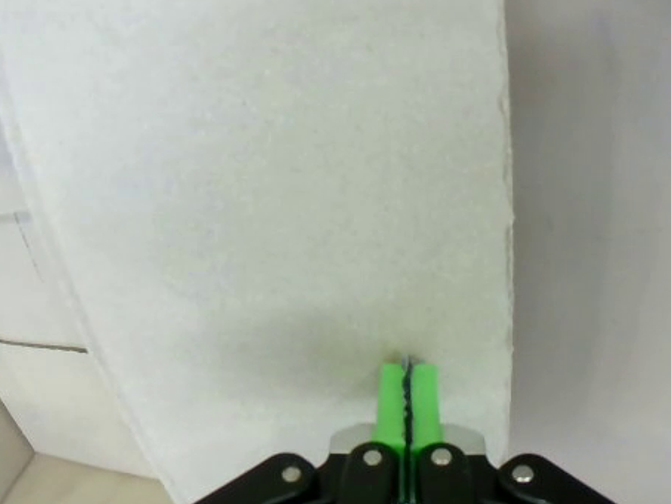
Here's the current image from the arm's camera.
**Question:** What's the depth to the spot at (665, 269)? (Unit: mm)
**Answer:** Approximately 197 millimeters.

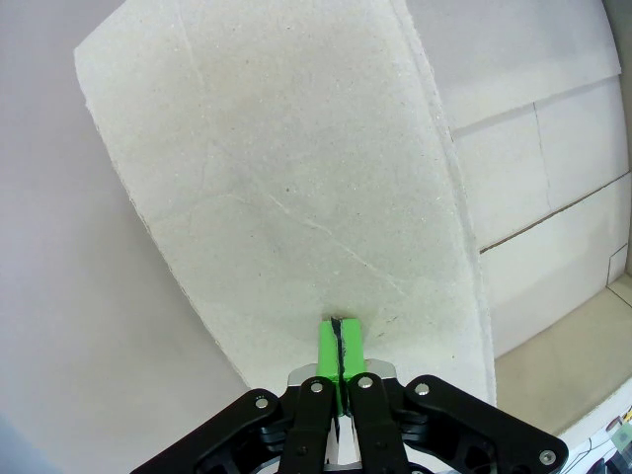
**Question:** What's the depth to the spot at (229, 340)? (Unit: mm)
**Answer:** Approximately 157 millimeters.

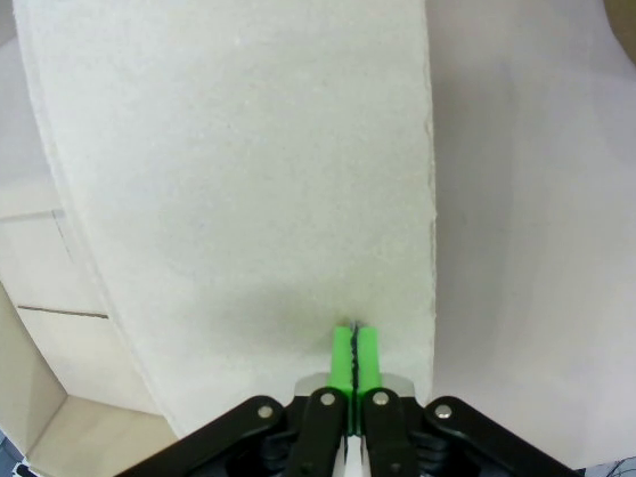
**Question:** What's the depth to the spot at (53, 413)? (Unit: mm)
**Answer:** Approximately 359 millimeters.

